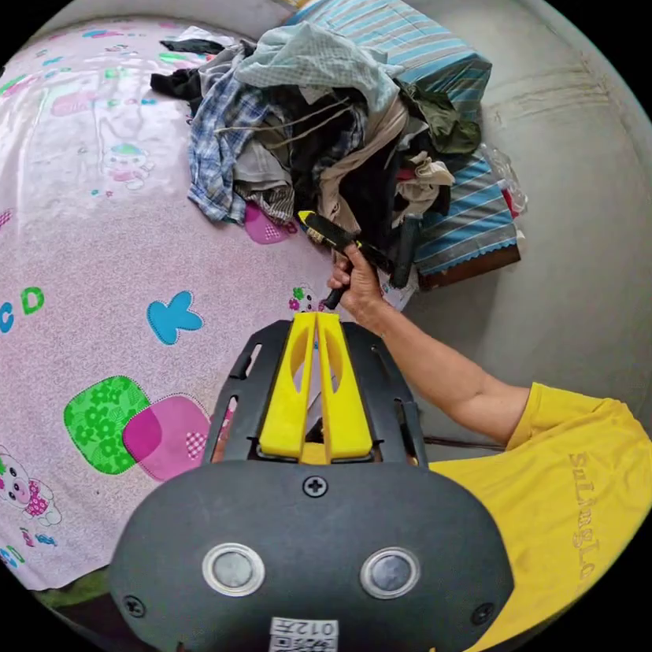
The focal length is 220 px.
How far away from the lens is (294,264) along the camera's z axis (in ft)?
2.104

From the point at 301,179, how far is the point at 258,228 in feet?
0.712

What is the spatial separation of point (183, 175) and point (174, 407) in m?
0.571

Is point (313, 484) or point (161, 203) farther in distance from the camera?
point (161, 203)

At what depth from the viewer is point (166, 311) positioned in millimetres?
362

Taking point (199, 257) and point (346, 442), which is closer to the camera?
point (346, 442)

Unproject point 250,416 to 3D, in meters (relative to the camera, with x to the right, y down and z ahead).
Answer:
(-0.025, 0.031, 0.069)

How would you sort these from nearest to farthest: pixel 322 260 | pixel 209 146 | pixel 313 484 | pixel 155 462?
pixel 313 484
pixel 155 462
pixel 209 146
pixel 322 260

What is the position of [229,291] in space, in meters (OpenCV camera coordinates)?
(-0.222, -0.079, 0.473)

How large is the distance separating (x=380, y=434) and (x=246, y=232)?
0.599 metres

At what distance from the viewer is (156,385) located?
0.320m

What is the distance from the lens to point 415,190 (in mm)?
820

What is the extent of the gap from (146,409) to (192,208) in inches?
18.38

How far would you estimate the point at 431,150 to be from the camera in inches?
28.40

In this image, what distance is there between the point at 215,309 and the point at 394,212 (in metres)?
0.816

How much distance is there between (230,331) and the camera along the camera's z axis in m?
0.456

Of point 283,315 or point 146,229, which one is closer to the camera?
point 146,229

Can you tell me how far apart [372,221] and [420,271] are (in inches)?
31.15

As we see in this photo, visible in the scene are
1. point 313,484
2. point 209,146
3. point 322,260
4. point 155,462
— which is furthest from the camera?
point 322,260

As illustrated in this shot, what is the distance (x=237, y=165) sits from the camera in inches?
18.66

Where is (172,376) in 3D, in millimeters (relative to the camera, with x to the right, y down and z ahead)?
(-286, 97, 347)

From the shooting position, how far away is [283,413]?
73 mm

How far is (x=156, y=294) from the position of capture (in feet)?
1.153
